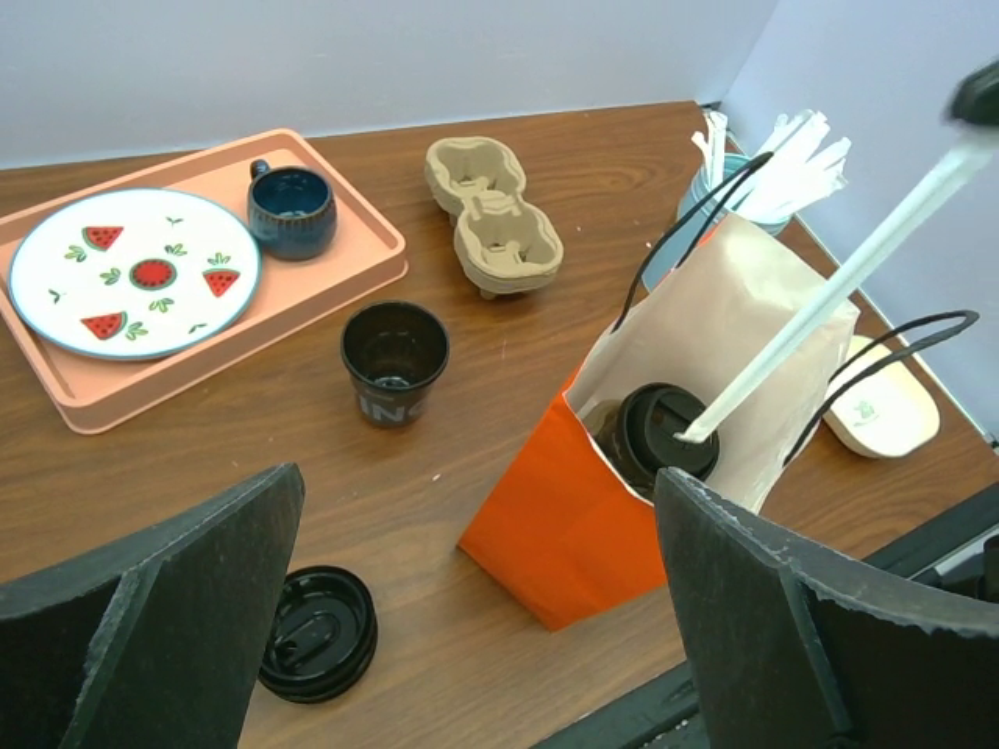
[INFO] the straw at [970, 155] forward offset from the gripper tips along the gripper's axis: 4.4 inches
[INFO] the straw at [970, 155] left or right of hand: Right
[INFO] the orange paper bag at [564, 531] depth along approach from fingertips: 4.1 inches
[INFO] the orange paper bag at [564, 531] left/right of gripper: Right
